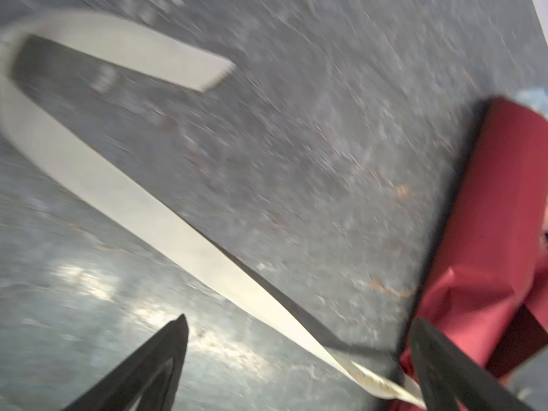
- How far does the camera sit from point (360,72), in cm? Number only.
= 21.5
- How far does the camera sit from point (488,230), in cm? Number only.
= 21.3
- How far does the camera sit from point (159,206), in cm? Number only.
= 16.9
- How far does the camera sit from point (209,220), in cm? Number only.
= 18.1
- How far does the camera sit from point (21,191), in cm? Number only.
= 14.5
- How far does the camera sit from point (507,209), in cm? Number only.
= 20.7
